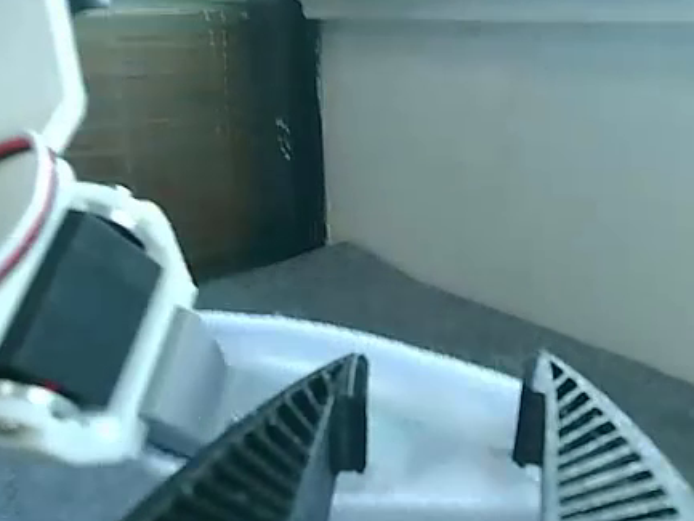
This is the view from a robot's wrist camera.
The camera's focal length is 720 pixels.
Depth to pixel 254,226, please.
77.5 cm
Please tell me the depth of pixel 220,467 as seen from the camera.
9.8 cm
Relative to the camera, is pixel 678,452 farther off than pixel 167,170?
no
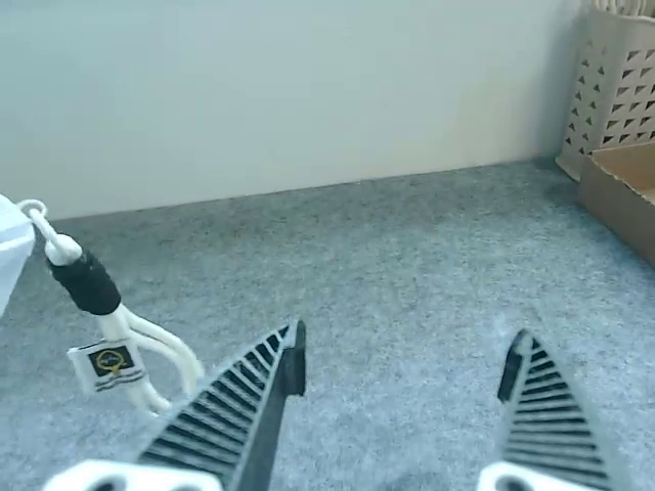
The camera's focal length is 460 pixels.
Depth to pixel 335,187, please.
51.8 cm
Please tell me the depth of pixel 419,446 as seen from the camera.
25.8 cm
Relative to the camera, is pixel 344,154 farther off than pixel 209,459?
yes
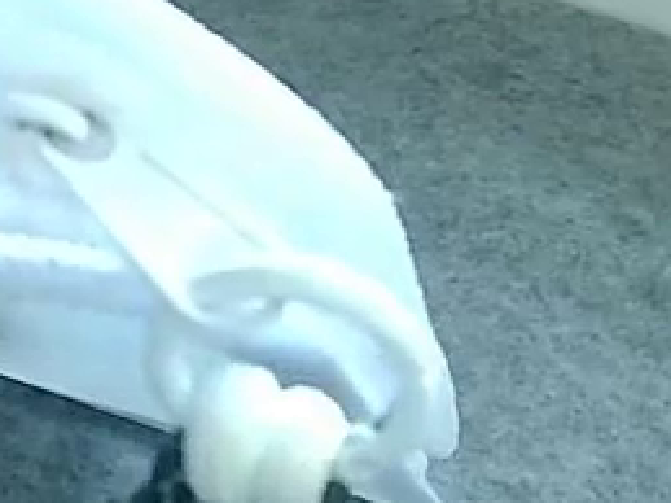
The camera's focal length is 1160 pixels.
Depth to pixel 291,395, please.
10.7 cm
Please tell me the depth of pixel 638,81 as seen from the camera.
43.0 cm
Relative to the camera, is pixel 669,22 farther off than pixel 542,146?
yes
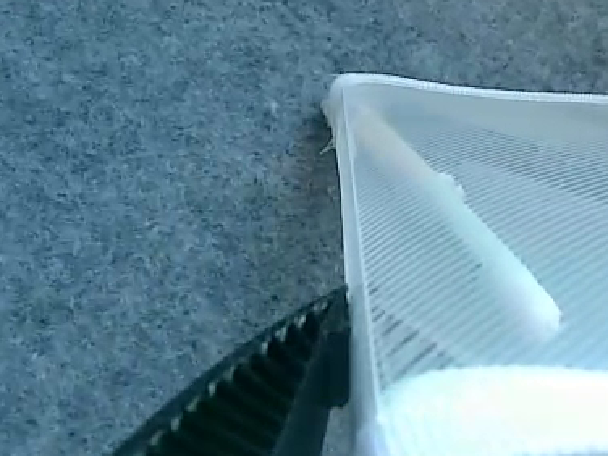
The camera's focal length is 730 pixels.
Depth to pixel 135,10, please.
28.3 cm
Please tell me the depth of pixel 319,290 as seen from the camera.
26.2 cm
